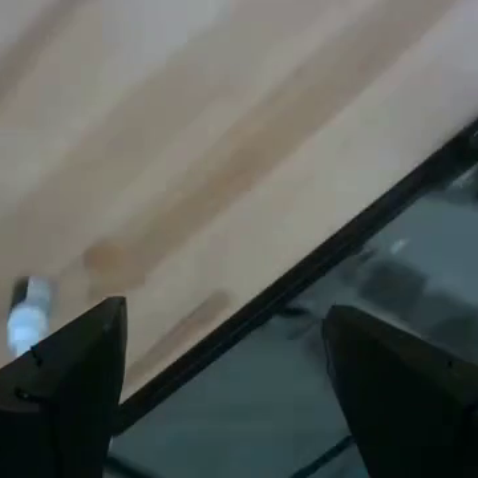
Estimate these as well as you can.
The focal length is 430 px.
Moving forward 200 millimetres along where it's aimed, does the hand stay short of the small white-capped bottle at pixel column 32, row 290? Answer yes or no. no
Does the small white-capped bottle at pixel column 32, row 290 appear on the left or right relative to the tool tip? left
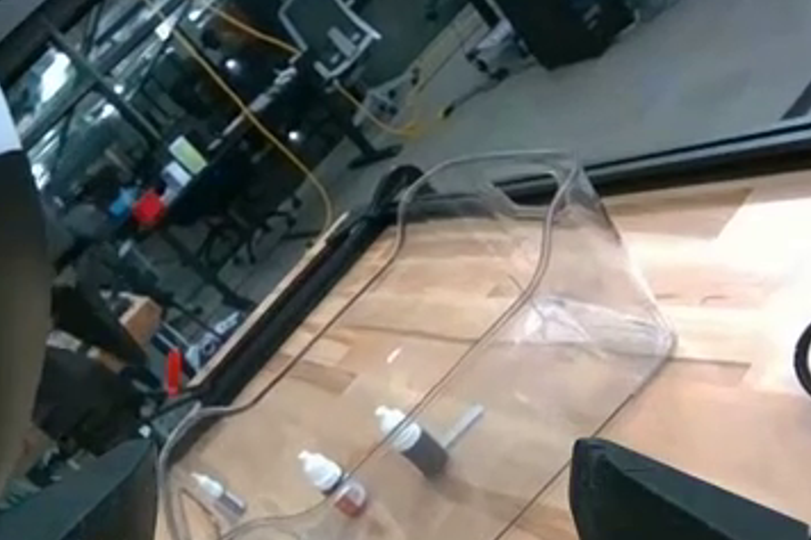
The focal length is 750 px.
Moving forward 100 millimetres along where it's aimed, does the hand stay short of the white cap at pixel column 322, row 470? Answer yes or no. yes
